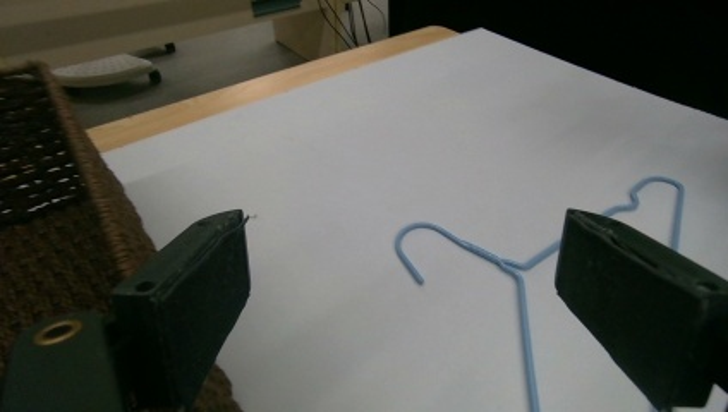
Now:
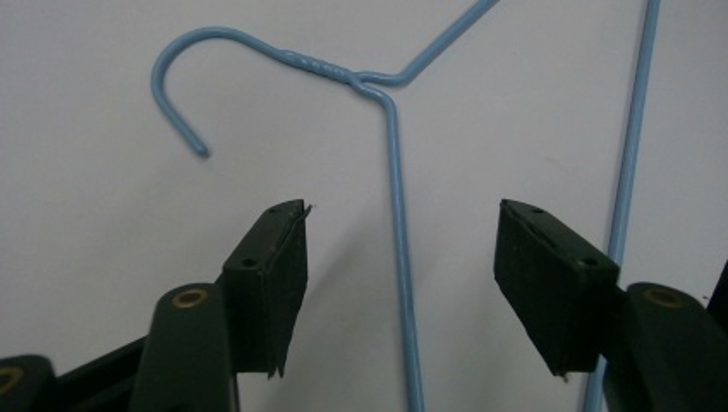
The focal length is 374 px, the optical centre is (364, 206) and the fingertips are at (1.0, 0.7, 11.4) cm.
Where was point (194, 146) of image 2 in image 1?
[416, 278]
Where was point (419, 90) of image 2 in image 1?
[536, 274]
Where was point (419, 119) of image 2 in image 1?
[536, 289]
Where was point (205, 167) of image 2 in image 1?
[421, 290]
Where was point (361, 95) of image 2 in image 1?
[504, 271]
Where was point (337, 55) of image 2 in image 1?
[491, 248]
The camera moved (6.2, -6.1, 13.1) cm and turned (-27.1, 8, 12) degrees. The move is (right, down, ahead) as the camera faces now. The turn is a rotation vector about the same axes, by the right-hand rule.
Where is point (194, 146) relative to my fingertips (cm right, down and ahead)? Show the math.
In image 1: (416, 278)
Lens distortion: small
Corrected for the turn = (416, 278) rotated by (27.1, -8, -12) degrees = (359, 91)
Shift in x = 359 − 194 = 165 px
Pixels from centre = 359 − 364 = -5 px
Depth = (focal length × move right − pixels from centre × move ahead) ÷ shift = (374 × 6.2 − (-5) × 13.1) ÷ 165 = (2318.8 − (-65.5)) ÷ 165 = 2384.3 ÷ 165 = 14.5 cm
Right of the camera = (x − centre x) × depth ÷ focal length = (194 − 364) × 14.5 ÷ 374 = -6.6 cm
Down from the camera = (y − centre y) × depth ÷ focal length = (146 − 206) × 14.5 ÷ 374 = -2.3 cm
Offset = (right, down, depth) − fingertips = (-6.6, -2.3, 14.5) − (1.0, 0.7, 11.4) = (-7.6, -3.0, 3.1) cm
Would the fingertips close on that exact spot? no
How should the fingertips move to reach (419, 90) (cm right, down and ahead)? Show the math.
In image 1: (536, 274)
Lens distortion: small
Corrected for the turn = (536, 274) rotated by (27.1, -8, -12) degrees = (474, 63)
Shift in x = 474 − 419 = 55 px
Pixels from centre = 474 − 364 = 110 px
Depth = (focal length × move right − pixels from centre × move ahead) ÷ shift = (374 × 6.2 − 110 × 13.1) ÷ 55 = (2318.8 − 1441) ÷ 55 = 877.8 ÷ 55 = 16.0 cm
Right of the camera = (x − centre x) × depth ÷ focal length = (419 − 364) × 16.0 ÷ 374 = 2.4 cm
Down from the camera = (y − centre y) × depth ÷ focal length = (90 − 206) × 16.0 ÷ 374 = -5.0 cm
Offset = (right, down, depth) − fingertips = (2.4, -5.0, 16.0) − (1.0, 0.7, 11.4) = (1.4, -5.7, 4.6) cm
Would the fingertips close on that exact spot? no
